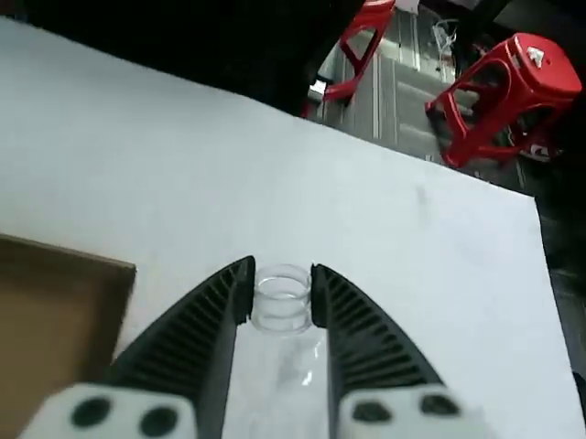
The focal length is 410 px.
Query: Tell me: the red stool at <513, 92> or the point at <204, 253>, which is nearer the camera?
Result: the point at <204, 253>
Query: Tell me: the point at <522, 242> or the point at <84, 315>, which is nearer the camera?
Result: the point at <84, 315>
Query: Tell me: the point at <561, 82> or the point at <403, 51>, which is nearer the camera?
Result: the point at <561, 82>
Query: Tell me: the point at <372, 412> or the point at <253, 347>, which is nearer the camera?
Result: the point at <372, 412>
